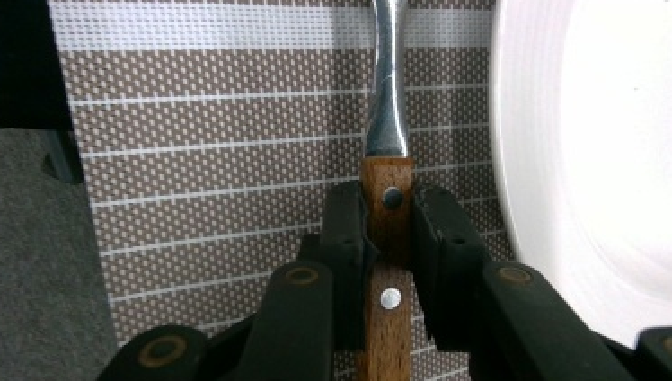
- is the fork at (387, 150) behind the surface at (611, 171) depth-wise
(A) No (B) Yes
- A
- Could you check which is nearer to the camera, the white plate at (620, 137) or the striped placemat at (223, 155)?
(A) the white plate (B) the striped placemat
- B
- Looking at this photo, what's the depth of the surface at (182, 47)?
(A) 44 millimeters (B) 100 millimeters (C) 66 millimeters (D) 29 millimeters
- B
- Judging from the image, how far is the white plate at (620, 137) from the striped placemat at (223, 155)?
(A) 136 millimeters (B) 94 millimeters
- A
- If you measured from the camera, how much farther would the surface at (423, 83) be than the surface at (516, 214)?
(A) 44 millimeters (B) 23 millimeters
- B
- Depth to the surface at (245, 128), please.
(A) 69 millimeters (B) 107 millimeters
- B
